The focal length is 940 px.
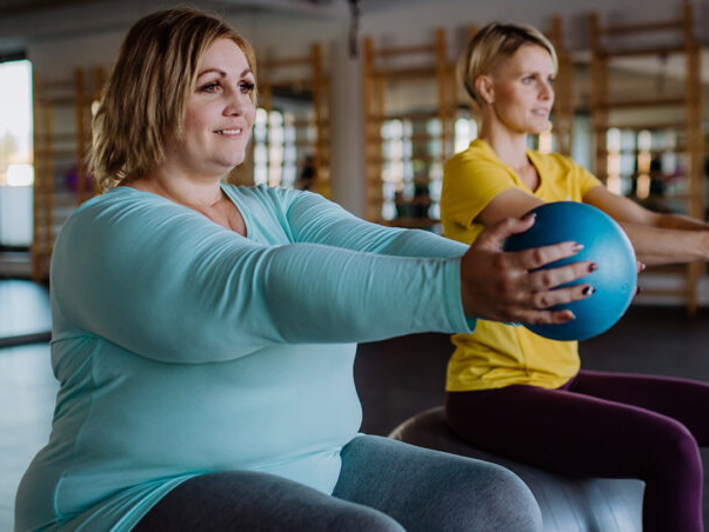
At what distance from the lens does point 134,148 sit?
1232mm

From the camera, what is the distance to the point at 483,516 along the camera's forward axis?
113 cm

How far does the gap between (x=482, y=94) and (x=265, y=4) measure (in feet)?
19.7

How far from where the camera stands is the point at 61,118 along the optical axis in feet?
31.8

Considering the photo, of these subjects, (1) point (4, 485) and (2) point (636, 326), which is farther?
(2) point (636, 326)

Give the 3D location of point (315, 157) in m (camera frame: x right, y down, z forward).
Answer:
(-0.33, -0.95, 8.26)

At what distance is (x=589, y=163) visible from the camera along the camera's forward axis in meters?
9.42

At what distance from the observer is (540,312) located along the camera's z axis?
89 centimetres

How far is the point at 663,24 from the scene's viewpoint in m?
6.50

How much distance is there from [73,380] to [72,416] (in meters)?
0.04

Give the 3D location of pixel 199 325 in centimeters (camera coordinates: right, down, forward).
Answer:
(-16, 6, 99)

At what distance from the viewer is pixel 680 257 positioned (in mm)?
1613

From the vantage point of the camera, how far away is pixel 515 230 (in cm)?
96

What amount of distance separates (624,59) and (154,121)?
21.4 feet

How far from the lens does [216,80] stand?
1247 mm

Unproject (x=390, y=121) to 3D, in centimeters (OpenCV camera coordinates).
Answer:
(33, -128, 834)

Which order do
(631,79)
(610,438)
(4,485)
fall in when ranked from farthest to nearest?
(631,79)
(4,485)
(610,438)

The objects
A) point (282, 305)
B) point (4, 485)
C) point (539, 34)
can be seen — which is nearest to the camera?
point (282, 305)

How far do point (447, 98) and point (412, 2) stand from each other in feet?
2.76

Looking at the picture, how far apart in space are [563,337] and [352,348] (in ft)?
1.06

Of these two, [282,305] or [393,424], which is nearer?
[282,305]

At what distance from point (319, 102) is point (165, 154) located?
274 inches

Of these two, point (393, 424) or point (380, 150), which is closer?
point (393, 424)
